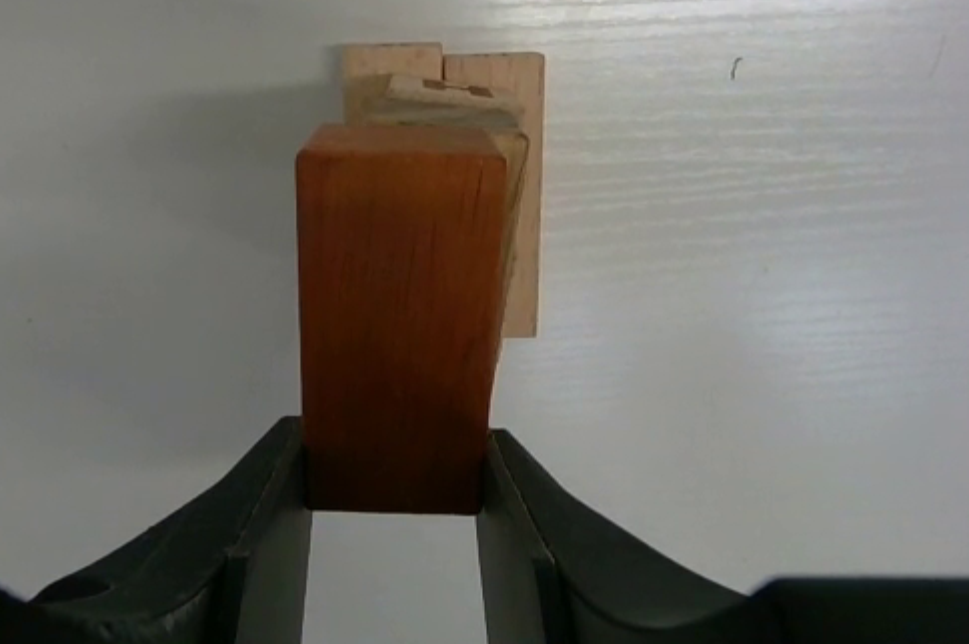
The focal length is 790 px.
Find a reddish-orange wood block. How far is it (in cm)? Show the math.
Position in the image: (401, 207)
Edge pixels: (301, 320), (501, 320)
Apparent span = 501 − 301 = 200 px
Real span ≈ 2.9 cm
Depth = focal length × real span ÷ apparent span = 790 × 2.9 ÷ 200 = 11.5 cm
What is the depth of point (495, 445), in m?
0.127
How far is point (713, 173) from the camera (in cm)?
21.2
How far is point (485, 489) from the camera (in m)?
0.123
